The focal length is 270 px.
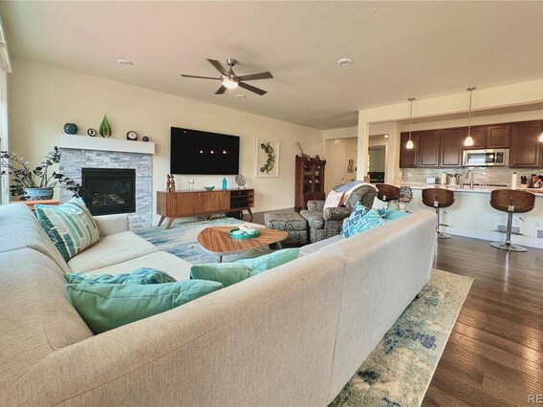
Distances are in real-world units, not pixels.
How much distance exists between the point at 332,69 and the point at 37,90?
170 inches

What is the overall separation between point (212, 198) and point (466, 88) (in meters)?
4.95

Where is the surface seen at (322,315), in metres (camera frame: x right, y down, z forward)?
(0.20, 0.43, 1.02)

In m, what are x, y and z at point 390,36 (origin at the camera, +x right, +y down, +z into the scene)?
(1.27, -1.78, 2.81)

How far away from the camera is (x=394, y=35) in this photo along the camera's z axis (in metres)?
2.78

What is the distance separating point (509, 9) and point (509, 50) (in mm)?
931

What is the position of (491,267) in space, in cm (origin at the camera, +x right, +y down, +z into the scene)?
(270, 78, 316)

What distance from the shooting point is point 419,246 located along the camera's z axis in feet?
6.62

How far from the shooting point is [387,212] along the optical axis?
99.8 inches

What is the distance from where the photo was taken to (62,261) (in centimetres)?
173

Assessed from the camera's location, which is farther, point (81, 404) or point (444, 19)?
point (444, 19)

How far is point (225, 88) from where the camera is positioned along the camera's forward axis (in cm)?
377

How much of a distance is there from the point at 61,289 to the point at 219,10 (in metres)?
2.64

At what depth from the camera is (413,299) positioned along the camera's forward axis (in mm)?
2309

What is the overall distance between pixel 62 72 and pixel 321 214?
4.51 meters

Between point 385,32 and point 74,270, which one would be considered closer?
point 74,270

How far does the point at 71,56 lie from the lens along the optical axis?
377 cm

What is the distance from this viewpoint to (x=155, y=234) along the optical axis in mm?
4611

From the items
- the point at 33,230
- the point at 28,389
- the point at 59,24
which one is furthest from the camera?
the point at 59,24

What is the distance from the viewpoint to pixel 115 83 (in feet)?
15.5

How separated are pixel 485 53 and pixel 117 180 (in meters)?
5.72

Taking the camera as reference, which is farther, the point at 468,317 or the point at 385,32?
the point at 385,32

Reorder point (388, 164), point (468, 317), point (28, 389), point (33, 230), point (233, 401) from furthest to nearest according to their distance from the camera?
point (388, 164)
point (468, 317)
point (33, 230)
point (233, 401)
point (28, 389)
